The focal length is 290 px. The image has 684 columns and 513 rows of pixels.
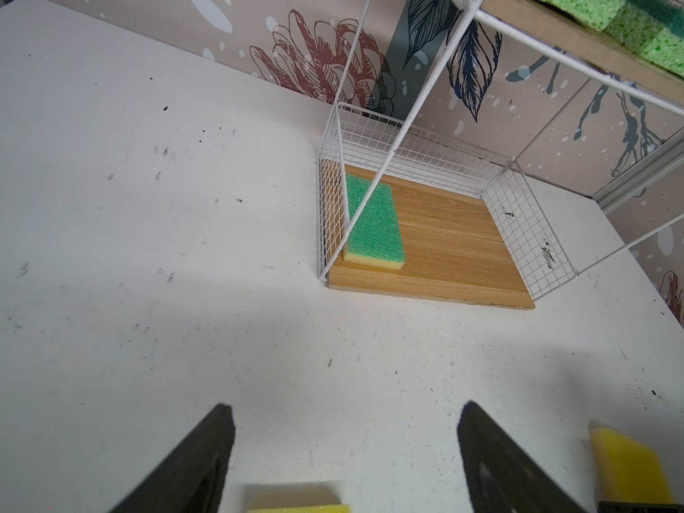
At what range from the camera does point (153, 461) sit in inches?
7.62

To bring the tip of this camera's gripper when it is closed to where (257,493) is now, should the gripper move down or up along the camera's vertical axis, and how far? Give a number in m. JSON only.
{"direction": "down", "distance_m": 0.104}

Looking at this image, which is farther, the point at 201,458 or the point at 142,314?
the point at 142,314

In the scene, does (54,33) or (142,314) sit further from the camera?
(54,33)

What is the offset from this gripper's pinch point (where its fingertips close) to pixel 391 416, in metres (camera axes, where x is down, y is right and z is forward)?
(0.084, 0.044, 0.165)

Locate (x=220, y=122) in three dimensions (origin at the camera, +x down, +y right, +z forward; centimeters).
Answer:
(-16.9, -16.3, 38.4)

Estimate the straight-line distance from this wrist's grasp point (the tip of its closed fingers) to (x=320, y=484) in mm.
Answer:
164

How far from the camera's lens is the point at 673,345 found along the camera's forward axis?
48.2 cm

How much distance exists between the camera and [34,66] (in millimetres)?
327

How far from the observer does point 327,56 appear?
19.17 inches

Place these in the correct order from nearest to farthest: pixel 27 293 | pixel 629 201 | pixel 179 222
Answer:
pixel 27 293, pixel 179 222, pixel 629 201

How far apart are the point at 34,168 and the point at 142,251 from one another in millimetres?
126

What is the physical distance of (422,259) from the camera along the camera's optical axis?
35.9 cm

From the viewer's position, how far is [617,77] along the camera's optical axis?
158mm

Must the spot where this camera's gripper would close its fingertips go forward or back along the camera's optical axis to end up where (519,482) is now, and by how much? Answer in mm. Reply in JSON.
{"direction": "back", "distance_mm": 31}

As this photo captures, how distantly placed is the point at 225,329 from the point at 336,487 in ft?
0.473

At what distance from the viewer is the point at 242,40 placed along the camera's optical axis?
1.521 ft

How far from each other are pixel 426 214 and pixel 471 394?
0.220m

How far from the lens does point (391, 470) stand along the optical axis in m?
0.238

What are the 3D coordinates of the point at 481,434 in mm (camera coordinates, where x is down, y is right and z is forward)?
(46, 39, 81)

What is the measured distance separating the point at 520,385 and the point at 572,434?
69 millimetres

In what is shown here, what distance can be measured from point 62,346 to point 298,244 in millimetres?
203

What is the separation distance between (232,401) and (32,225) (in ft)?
0.710

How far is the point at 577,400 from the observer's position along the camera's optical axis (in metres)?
0.347

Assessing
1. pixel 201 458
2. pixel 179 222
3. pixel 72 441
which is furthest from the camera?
pixel 179 222

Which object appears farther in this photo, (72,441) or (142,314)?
(142,314)

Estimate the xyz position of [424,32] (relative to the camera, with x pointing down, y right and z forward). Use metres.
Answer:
(-0.346, 0.137, 0.467)
